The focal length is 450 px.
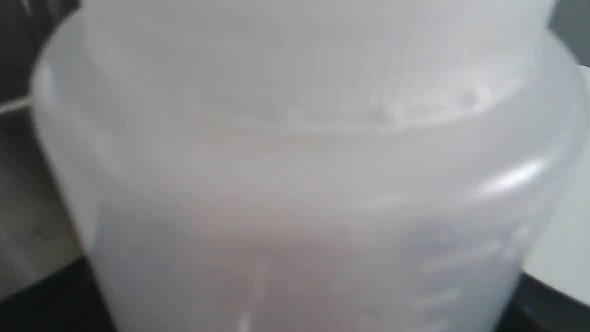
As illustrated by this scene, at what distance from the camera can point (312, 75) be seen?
0.874 feet

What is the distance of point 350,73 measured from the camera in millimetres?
276

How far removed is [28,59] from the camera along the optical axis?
14.6cm

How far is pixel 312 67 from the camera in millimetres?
266

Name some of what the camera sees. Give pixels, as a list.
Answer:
- bottle (293,159)

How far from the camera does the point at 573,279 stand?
0.192 m

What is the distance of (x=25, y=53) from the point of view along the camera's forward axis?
144 millimetres

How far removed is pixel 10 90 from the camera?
0.146m

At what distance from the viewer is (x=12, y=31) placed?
0.139m
